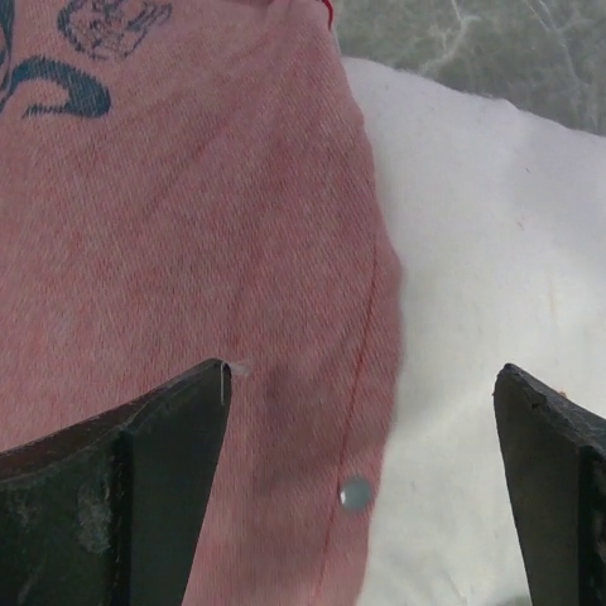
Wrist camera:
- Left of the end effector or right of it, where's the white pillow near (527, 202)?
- right
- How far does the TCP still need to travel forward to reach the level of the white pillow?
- 110 mm
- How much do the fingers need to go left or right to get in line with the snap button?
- left by 3 mm
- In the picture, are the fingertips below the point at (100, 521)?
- no
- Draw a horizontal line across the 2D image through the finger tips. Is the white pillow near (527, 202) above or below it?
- above
